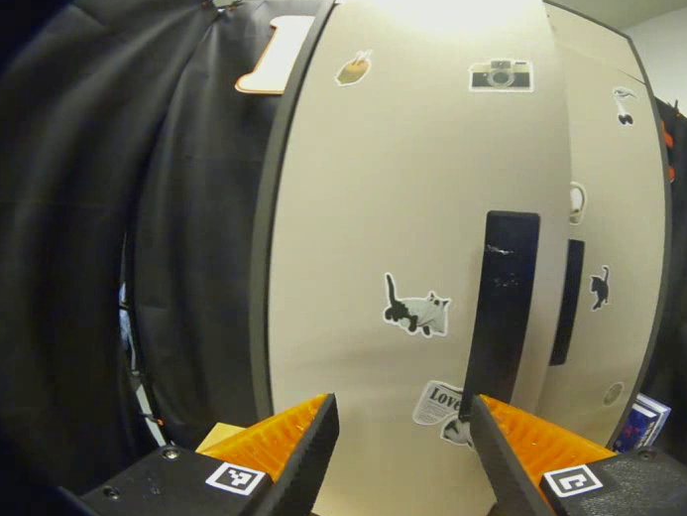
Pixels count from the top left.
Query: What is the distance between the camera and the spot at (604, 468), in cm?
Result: 5.0
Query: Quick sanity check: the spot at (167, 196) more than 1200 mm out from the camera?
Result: no
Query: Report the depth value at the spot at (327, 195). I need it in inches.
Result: 10.6
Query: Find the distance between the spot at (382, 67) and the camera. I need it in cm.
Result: 24.8
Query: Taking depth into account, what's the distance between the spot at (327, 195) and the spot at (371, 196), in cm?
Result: 4.1
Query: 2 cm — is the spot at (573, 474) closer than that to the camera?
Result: no
